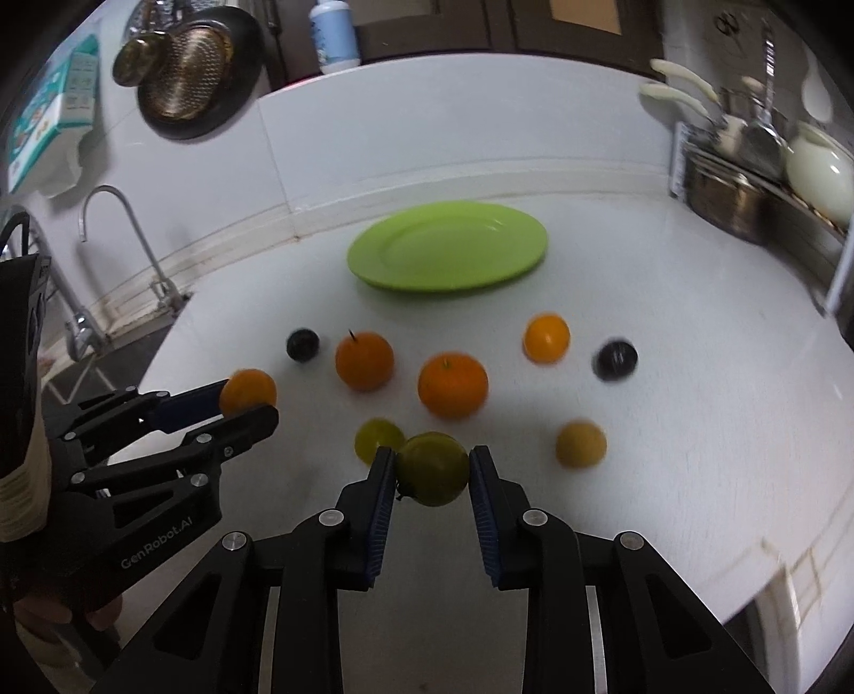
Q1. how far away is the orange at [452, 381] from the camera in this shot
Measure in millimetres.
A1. Looks like 180mm.

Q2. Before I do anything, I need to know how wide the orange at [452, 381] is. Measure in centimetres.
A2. I'd put it at 4.0cm.

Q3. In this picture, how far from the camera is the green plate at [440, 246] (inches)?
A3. Estimated at 13.7in.

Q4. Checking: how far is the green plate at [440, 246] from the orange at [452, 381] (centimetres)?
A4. roughly 22.0cm

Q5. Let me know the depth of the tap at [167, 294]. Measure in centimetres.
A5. Close to 38.2cm.

